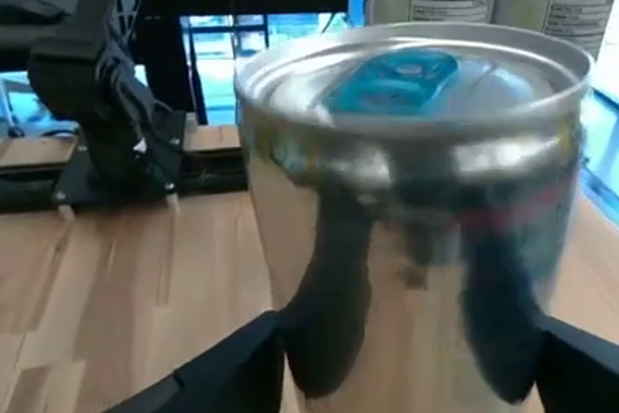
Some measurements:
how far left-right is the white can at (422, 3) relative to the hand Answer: 0.3 in to the right.
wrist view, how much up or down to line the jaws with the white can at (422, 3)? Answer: 3.1 in up.
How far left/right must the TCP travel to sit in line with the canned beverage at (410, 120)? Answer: 0.2 in to the left.
